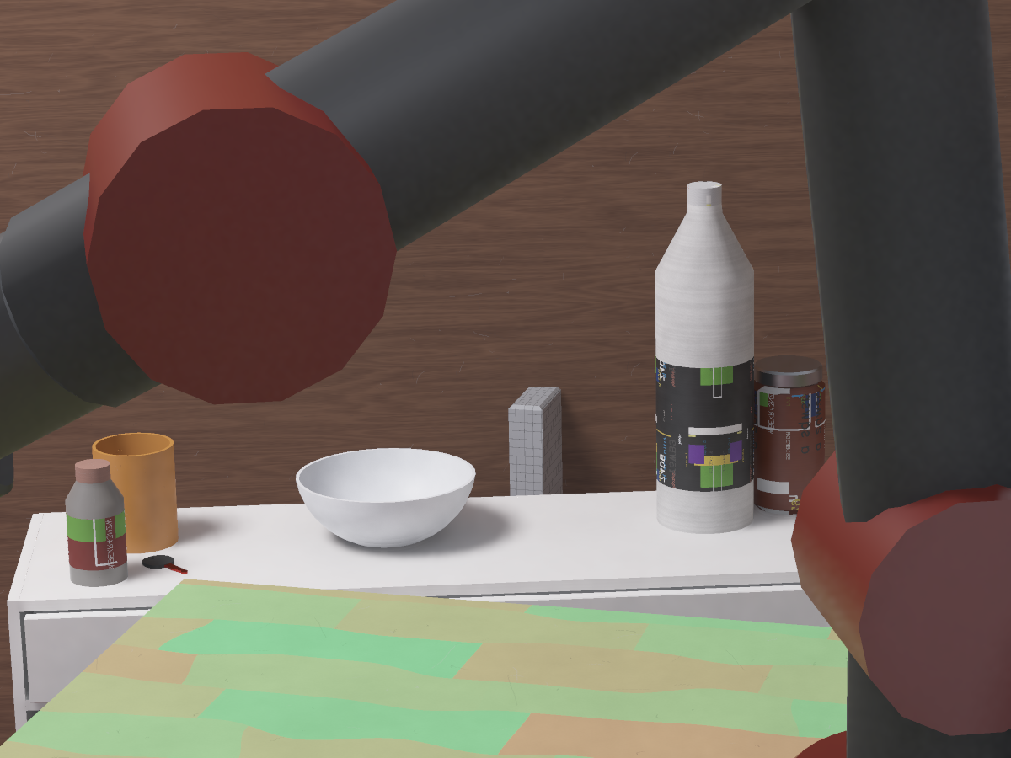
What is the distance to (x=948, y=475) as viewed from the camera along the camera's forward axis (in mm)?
1170

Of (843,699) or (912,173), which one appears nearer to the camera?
(912,173)

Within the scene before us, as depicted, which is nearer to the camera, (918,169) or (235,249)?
(235,249)

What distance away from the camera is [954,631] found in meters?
1.17

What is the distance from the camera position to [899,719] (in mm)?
1205

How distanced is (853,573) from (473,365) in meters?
2.20

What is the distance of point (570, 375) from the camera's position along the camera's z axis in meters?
3.38

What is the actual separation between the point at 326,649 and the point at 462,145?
53.7 centimetres

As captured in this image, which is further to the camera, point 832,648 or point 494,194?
point 494,194

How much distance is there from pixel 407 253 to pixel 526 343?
0.551 ft

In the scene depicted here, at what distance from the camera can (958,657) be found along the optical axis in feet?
3.85

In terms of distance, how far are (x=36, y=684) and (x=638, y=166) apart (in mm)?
1036

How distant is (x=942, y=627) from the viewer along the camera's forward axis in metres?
1.17

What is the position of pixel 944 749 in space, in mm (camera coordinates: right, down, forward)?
(174, 148, 1202)

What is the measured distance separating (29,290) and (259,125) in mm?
110

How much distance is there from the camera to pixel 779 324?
3.38m

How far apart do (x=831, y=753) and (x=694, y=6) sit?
36.7cm

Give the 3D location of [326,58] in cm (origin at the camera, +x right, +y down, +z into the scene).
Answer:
(-6.0, -10.7, 100.8)

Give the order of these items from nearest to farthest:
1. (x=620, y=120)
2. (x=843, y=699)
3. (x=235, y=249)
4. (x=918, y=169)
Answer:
(x=235, y=249), (x=918, y=169), (x=843, y=699), (x=620, y=120)

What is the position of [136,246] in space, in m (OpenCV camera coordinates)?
(-0.116, -0.042, 0.951)

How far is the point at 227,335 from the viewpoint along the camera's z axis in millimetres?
963

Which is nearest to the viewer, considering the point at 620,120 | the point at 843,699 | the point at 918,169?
the point at 918,169

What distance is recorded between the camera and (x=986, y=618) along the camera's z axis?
1.17m
